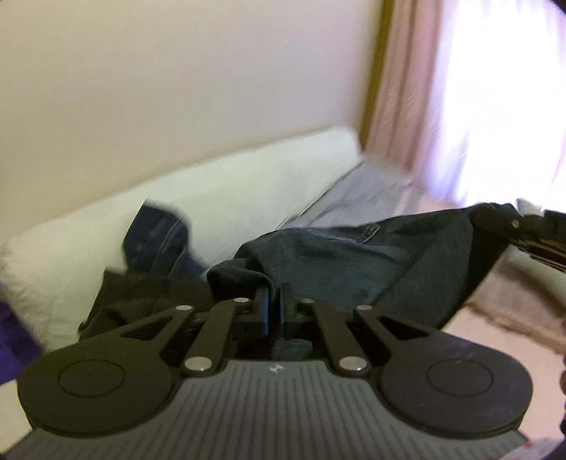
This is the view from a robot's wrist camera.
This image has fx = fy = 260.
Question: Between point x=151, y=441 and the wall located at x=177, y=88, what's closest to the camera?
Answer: I'd say point x=151, y=441.

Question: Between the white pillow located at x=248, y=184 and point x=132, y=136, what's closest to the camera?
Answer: I'd say point x=132, y=136.

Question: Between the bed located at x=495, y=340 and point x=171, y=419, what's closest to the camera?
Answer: I'd say point x=171, y=419.

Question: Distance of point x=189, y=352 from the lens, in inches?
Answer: It's 2.7 in away.

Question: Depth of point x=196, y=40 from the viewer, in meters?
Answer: Roughly 0.502 m.

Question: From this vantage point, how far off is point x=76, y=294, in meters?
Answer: About 0.336 m.

